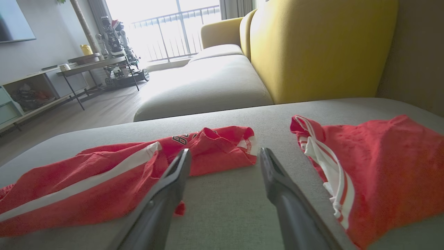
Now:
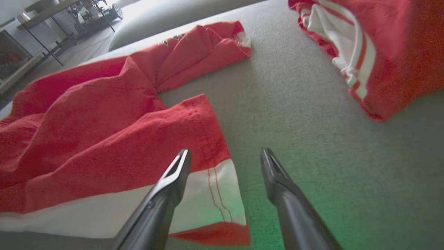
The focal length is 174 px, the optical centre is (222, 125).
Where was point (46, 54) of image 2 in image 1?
[72, 97]
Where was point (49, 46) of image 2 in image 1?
[77, 91]
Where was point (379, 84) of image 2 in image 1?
[356, 220]
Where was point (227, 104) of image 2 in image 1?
[238, 208]
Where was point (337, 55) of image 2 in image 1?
[327, 181]
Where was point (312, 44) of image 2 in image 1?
[307, 162]
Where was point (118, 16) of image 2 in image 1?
[144, 79]
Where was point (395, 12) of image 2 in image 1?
[370, 155]
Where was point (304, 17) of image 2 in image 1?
[302, 143]
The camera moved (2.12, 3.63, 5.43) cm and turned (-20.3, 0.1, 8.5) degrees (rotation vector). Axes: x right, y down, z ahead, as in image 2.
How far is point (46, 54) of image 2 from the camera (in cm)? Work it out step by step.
Same point in image 1: (72, 97)
Lens distortion: too large to triangulate
Depth by eye ≈ 202.6 cm
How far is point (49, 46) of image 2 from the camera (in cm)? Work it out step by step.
Same point in image 1: (77, 91)
Lens distortion: too large to triangulate
Depth by eye ≈ 200.1 cm
